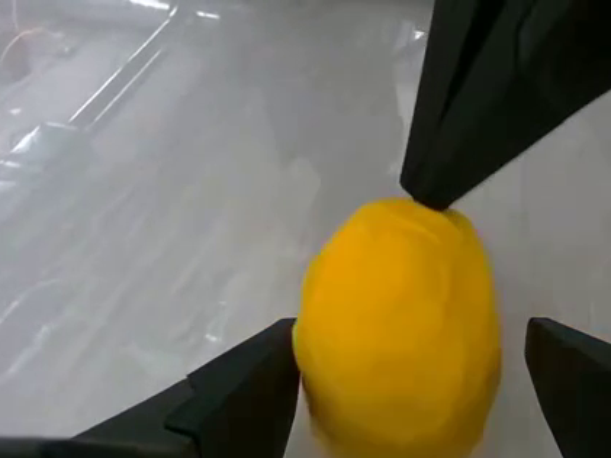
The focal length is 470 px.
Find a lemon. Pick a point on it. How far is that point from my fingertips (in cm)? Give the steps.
Where the fingertips would meet: at (414, 347), depth ≈ 11.0 cm
Lemon: at (401, 339), depth ≈ 8.3 cm
Ahead = object depth - fingertip depth = 8.3 - 11.0 = -2.7 cm
Right of the fingertips ≈ -0.5 cm
Down from the fingertips ≈ -0.6 cm
Straight-line distance = √(ahead² + right² + down²) = √((-2.7)² + (-0.5)² + (-0.6)²) = 2.8 cm
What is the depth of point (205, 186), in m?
0.18
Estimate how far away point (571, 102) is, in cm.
9.9
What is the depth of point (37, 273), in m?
0.15
